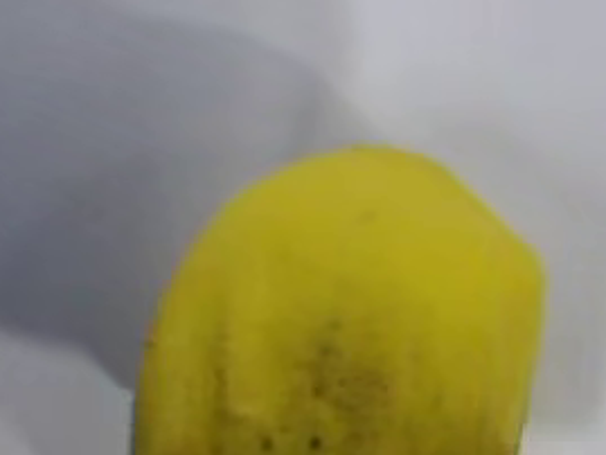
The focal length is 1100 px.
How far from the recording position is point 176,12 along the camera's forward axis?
6.28 inches

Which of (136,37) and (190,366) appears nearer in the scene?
(190,366)

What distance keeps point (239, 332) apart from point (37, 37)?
3.11 inches

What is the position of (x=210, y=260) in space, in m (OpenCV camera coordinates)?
(-0.009, 0.003, 0.110)

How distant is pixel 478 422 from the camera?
0.348 ft

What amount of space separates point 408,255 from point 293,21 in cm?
5.9

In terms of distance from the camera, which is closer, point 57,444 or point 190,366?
point 190,366

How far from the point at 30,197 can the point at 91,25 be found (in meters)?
0.026

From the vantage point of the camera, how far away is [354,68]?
15.3cm

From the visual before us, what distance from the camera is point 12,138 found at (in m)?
0.166

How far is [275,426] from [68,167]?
75 millimetres

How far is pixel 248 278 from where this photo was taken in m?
0.106

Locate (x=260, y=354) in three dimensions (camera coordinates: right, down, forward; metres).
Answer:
(-0.004, 0.012, 0.103)

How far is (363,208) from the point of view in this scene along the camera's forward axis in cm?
10.9

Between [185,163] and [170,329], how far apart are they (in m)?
0.053

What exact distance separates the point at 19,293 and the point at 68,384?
0.015 m

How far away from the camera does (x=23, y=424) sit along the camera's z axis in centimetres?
16.2

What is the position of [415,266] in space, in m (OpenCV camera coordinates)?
(0.011, 0.004, 0.106)

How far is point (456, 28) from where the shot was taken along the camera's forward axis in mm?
150

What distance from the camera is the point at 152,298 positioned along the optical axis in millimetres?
159
